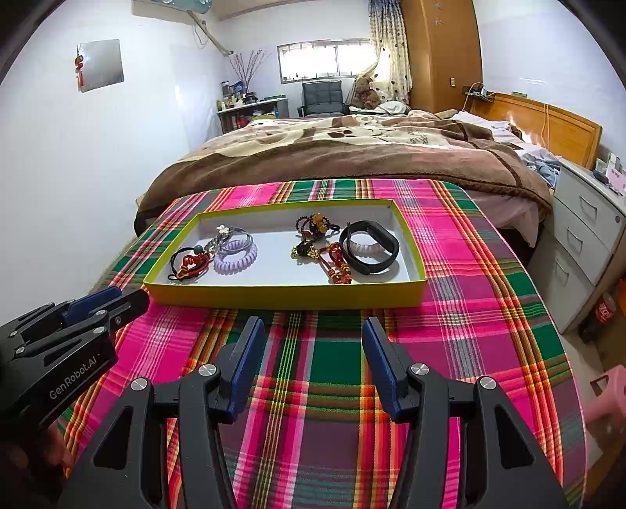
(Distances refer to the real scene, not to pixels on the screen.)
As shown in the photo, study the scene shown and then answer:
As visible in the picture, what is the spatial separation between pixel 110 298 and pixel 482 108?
2414 millimetres

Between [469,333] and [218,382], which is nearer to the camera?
[218,382]

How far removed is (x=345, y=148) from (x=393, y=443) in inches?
34.97

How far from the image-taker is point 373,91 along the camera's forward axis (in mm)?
2125

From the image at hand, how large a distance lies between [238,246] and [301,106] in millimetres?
2721

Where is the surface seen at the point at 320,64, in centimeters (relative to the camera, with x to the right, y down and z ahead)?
(11.6, -237.5, 215.6)

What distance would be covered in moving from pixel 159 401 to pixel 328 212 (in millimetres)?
282

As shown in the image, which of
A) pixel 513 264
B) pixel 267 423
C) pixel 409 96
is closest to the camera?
pixel 267 423

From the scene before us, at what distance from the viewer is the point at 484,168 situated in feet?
2.096

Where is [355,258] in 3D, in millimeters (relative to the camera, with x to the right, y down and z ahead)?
(43, -5, 231)

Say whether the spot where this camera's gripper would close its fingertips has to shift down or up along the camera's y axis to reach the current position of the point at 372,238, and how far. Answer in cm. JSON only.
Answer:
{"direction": "up", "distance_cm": 6.6}

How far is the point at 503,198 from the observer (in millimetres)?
601

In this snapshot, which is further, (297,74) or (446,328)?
(297,74)

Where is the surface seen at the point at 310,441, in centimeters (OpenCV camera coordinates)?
(0.0, 11.5, 12.5)

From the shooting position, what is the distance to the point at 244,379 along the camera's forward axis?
0.081 meters

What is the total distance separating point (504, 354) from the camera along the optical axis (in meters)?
0.143

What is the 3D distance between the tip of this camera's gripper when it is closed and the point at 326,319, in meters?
0.075

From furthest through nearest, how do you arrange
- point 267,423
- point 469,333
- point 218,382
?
point 469,333 > point 267,423 > point 218,382

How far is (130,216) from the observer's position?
1287mm

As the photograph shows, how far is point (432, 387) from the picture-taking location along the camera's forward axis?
0.211 ft

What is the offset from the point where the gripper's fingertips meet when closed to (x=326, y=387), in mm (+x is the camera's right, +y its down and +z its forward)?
(10, 52, 26)

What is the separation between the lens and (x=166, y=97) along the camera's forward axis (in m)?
1.397

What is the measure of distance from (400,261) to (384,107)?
262.2 centimetres

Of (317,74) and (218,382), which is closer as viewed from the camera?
(218,382)

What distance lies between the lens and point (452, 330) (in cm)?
17.4

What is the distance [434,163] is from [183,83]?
2253mm

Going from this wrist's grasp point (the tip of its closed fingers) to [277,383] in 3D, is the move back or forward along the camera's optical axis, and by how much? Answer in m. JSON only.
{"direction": "forward", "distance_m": 0.032}
